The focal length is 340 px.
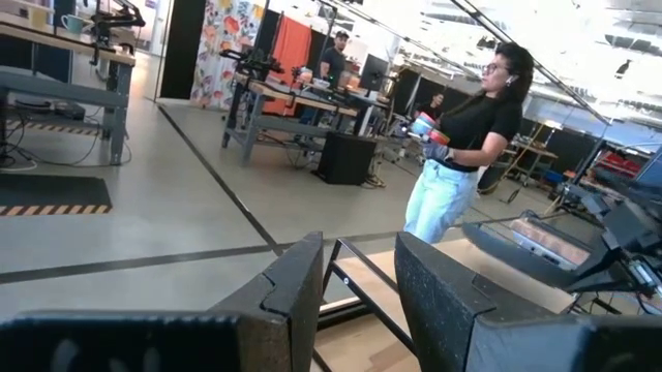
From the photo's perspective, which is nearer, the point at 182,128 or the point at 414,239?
the point at 414,239

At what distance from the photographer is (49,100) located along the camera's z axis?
8.344 feet

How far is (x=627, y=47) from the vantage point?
4.527m

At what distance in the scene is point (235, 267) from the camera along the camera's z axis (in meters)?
2.010

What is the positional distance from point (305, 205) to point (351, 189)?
100.3 cm

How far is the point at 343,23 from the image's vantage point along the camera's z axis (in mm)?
5278

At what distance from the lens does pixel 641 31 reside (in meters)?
4.346

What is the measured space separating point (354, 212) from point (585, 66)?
167.96 inches

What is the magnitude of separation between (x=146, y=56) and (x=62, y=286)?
15.171 ft

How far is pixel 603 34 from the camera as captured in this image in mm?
4583

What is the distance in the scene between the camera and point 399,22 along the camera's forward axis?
17.652ft

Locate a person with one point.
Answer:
(460, 155)

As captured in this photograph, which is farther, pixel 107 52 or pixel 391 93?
pixel 391 93

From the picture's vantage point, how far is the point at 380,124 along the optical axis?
204.09 inches

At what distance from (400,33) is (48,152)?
4823 millimetres

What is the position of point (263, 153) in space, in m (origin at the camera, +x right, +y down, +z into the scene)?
(-0.894, -0.452, 4.289)

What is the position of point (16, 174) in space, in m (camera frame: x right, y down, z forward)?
(-2.065, -0.096, 2.159)

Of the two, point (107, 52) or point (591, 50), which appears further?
point (591, 50)
